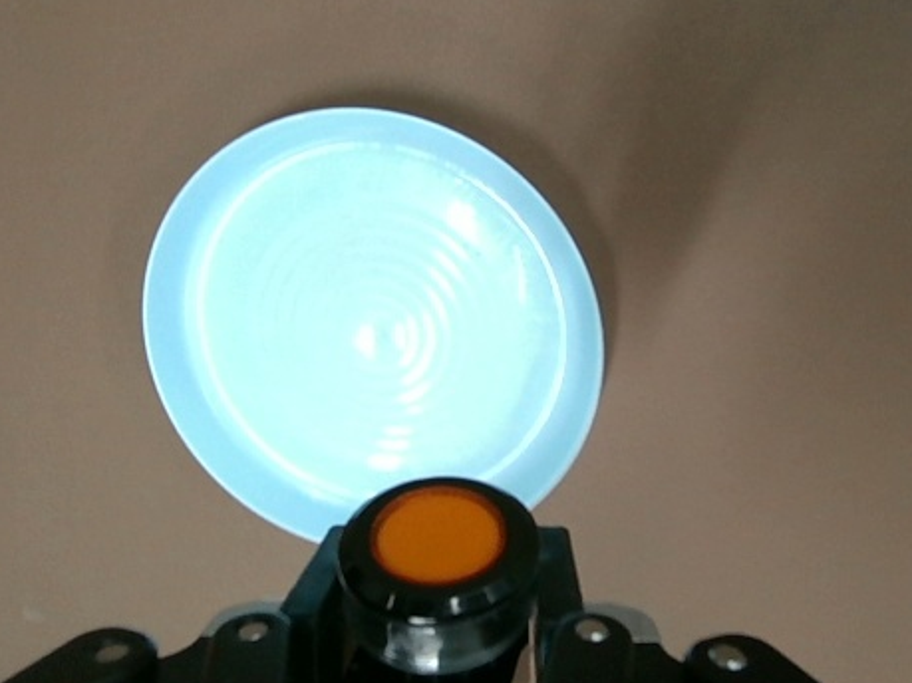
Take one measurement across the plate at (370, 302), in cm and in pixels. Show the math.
Actual size ≈ 18.2 cm
Edge pixels: (147, 351), (590, 281)
Apparent size = √((590 - 147)² + (351 - 281)²) = 448 px
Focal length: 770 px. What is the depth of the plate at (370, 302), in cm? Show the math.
Distance from the camera = focal length × actual size / apparent size = 770 × 18.2 / 448 = 31.3 cm
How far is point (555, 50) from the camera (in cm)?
28.0
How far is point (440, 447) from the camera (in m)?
0.325
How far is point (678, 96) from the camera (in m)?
0.279
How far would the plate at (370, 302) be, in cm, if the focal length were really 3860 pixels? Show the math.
Distance from the camera = focal length × actual size / apparent size = 3860 × 18.2 / 448 = 156.8 cm
